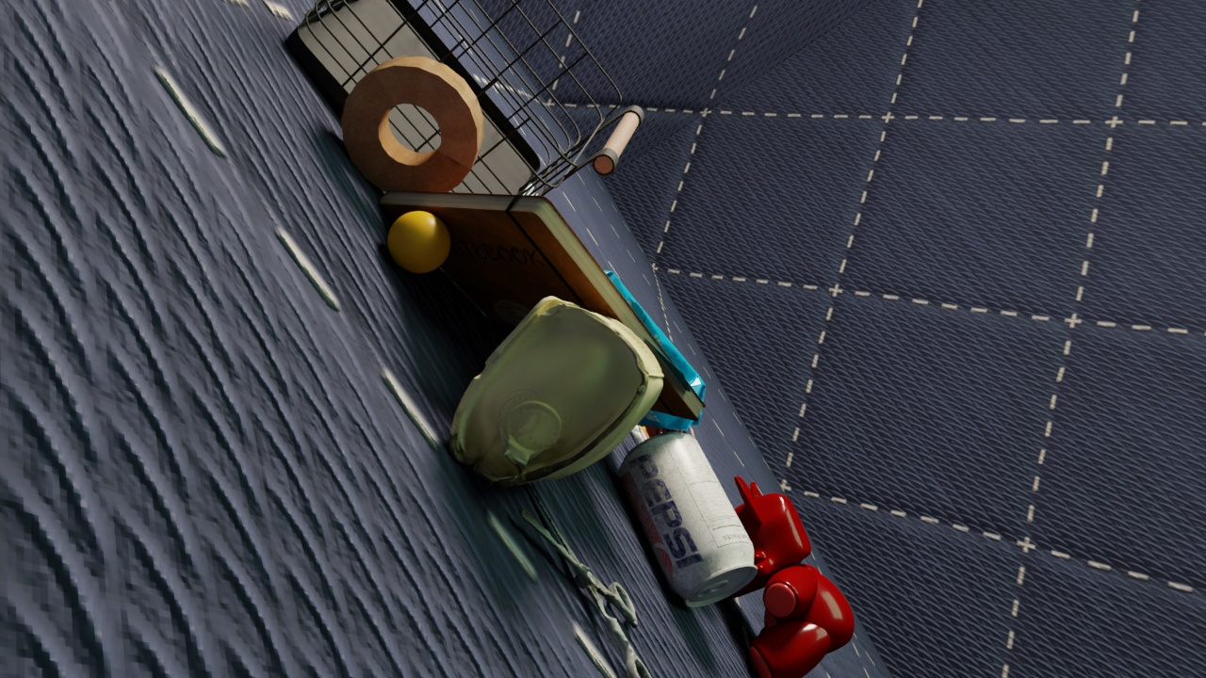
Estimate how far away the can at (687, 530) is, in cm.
74.7
